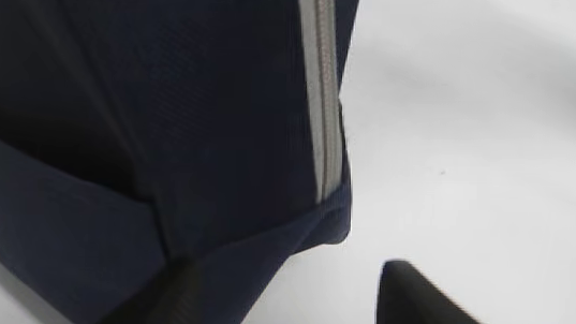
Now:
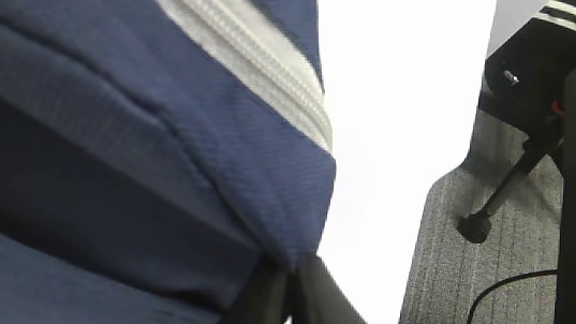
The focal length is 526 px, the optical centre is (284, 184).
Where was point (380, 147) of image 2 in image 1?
[564, 258]
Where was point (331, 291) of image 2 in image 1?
on the gripper
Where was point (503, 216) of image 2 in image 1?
out of view
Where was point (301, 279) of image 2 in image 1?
on the gripper
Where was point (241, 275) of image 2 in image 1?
moved
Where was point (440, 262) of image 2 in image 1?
out of view
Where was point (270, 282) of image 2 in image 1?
on the gripper
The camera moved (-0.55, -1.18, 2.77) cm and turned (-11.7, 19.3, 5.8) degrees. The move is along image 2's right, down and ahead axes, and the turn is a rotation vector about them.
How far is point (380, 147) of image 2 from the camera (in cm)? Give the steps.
Same point in image 1: (564, 258)
Lens distortion: small
Corrected for the turn = (564, 258) rotated by (11.7, -19.3, -5.8) degrees = (364, 130)
Parallax in y = 130 - 147 = -17 px
Pixels from centre = 130 - 184 = -54 px
Depth = (focal length · move down - pixels from centre · move ahead) / parallax = (526 · (-1.18) - (-54) · 2.77) / (-17) = (-620.68 - (-149.58)) / (-17) = -471.1 / (-17) = 27.7 cm
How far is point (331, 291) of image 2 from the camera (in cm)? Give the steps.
Same point in image 1: it moves with the camera, so can't triangulate
Depth by eye ≈ 9.9 cm
